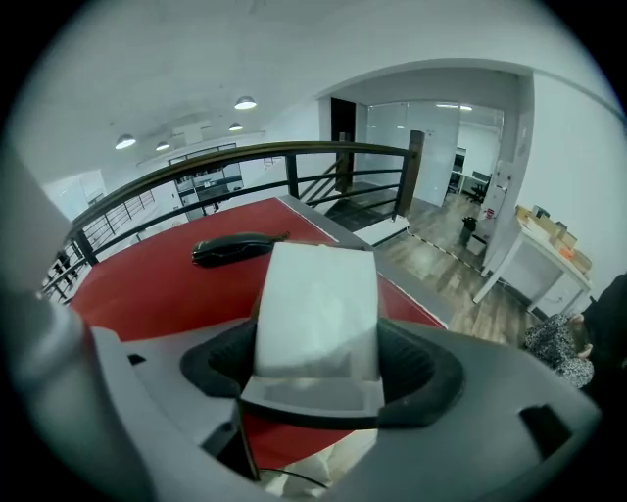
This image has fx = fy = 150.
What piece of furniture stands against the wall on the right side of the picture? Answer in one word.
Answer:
Table
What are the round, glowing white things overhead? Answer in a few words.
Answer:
Ceiling lights
How far away does the dark railing at 295,158 sit from the point where this was shot (inches)?
Answer:
Estimated at 32.5 in.
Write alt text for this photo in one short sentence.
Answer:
A fisheye view from a gripper shows a pale block-like object in front of a red surface, with a dark railing and a white-walled office behind.
